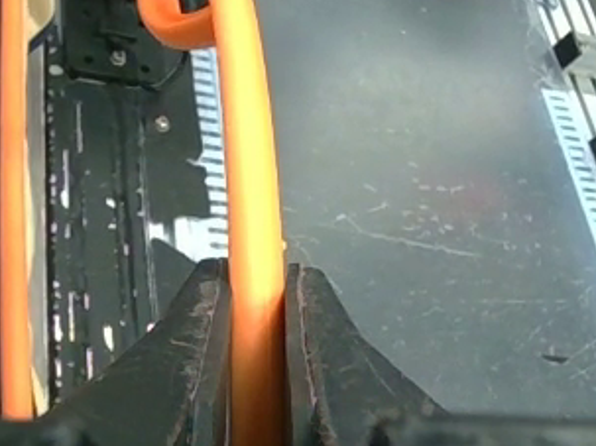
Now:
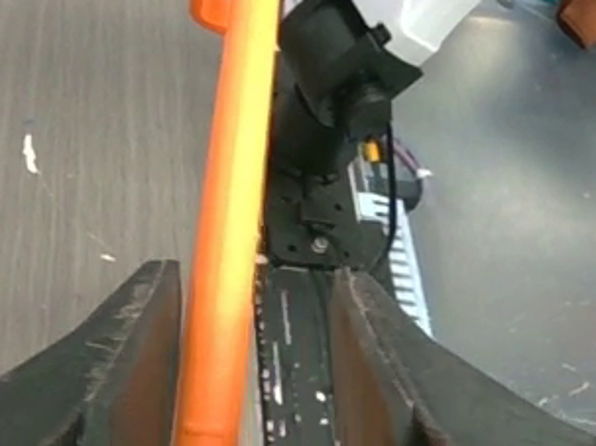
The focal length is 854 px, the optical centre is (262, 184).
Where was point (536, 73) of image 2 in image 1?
out of view
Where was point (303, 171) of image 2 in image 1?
out of view
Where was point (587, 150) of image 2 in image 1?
out of view
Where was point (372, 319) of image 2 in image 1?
on the gripper
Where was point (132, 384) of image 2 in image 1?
on the gripper
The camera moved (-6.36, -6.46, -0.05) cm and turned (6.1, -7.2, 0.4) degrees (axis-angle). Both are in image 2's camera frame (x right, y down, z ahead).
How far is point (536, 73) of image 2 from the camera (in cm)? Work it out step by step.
Same point in image 1: out of view, so can't triangulate
Estimated depth: about 81.7 cm
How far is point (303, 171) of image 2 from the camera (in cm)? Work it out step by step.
Same point in image 1: out of view, so can't triangulate
Estimated depth: about 61.5 cm
